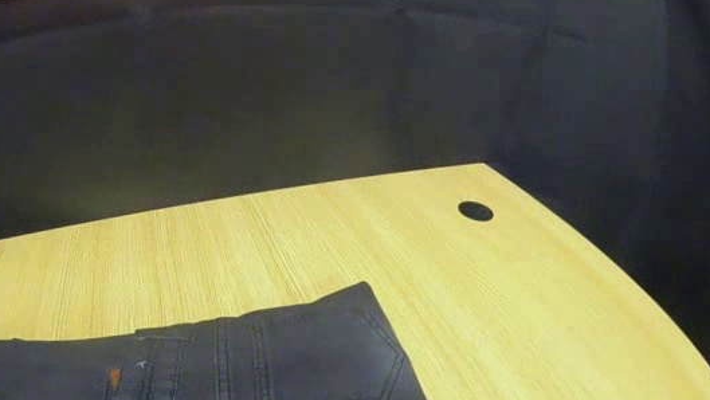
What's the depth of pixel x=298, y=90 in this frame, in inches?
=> 21.4
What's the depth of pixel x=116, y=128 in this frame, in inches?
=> 18.6
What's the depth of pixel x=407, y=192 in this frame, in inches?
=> 25.5
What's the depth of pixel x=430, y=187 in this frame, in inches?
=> 26.4
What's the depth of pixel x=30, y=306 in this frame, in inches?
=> 14.7
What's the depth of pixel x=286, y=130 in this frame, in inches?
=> 22.6
